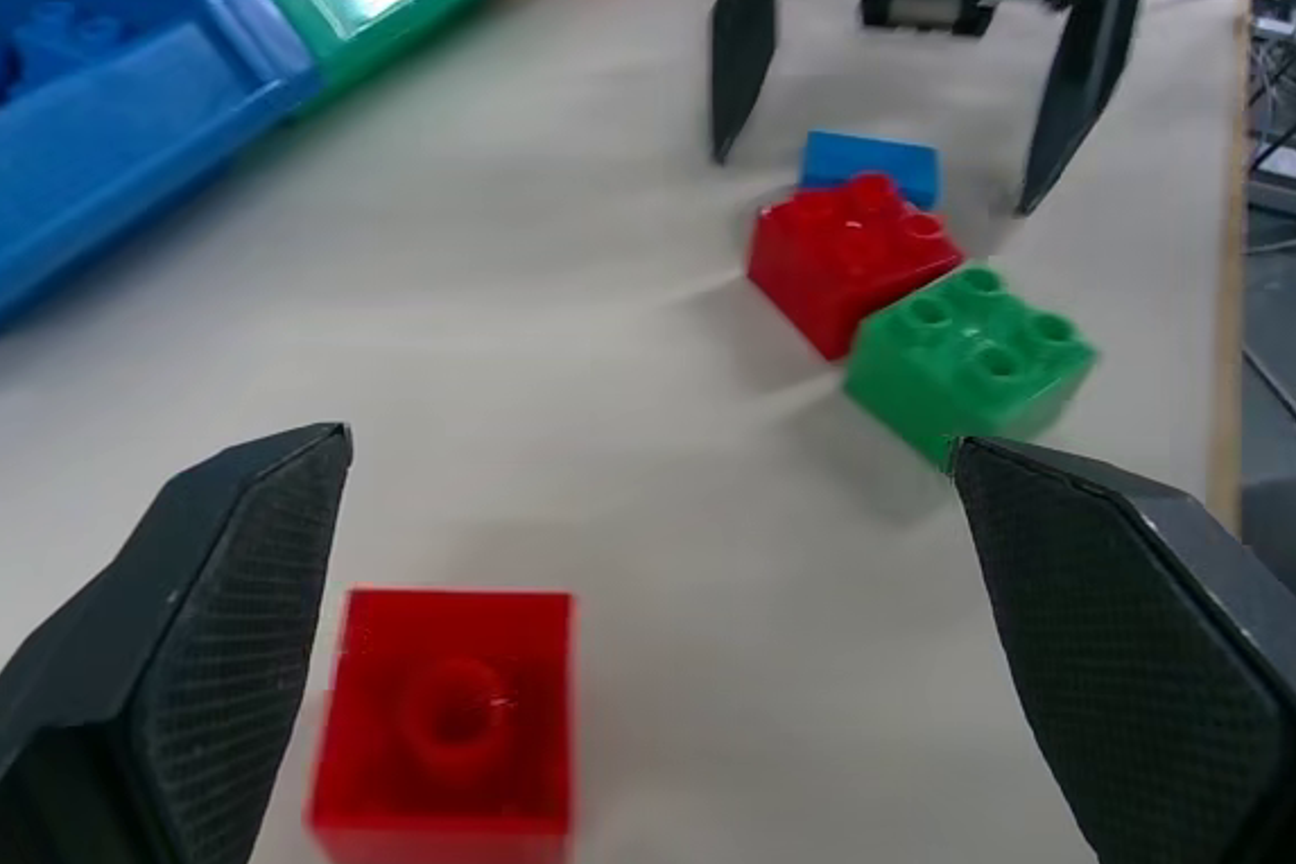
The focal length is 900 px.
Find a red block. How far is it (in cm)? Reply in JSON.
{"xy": [446, 767], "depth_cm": 10.8}
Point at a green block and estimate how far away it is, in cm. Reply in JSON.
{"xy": [960, 360], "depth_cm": 16.4}
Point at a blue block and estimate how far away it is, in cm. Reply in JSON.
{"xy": [833, 157], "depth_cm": 21.7}
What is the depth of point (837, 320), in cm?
18.3
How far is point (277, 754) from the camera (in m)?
0.078
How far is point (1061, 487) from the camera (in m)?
0.082
